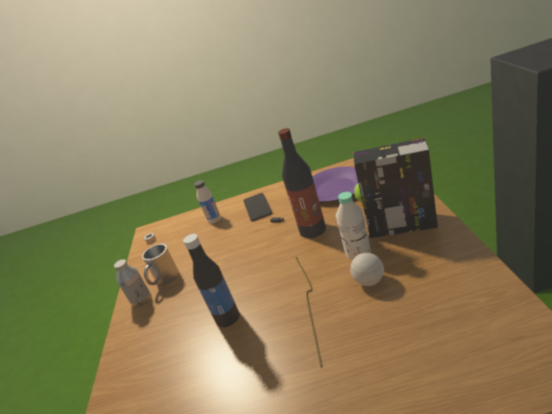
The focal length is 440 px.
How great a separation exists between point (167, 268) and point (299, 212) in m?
0.38

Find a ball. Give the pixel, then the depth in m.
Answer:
[366, 269], 0.926 m

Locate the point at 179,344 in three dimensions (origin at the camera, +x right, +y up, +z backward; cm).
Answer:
(-21.5, -30.8, -98.0)

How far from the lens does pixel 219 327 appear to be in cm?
99.0

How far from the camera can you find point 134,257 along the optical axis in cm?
135.6

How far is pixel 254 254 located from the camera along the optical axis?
3.904 ft

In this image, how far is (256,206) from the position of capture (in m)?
1.39

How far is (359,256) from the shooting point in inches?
37.47

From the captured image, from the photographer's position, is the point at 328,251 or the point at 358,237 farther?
the point at 328,251

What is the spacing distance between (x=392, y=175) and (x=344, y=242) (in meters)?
0.19

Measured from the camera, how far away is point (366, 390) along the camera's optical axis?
0.76 m

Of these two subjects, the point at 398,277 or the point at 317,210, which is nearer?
the point at 398,277

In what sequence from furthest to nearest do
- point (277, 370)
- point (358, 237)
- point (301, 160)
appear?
1. point (301, 160)
2. point (358, 237)
3. point (277, 370)

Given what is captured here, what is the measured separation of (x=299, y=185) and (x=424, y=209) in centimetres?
30.6

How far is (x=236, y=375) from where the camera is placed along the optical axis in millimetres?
862

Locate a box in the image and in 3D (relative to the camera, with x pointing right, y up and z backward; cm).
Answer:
[397,188], at (28.3, 4.3, -102.2)

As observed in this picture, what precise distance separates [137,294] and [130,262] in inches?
9.56

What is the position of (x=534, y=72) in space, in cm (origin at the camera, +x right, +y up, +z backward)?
(85.3, 44.6, -144.7)

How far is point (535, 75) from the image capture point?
1446mm

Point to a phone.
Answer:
(257, 207)
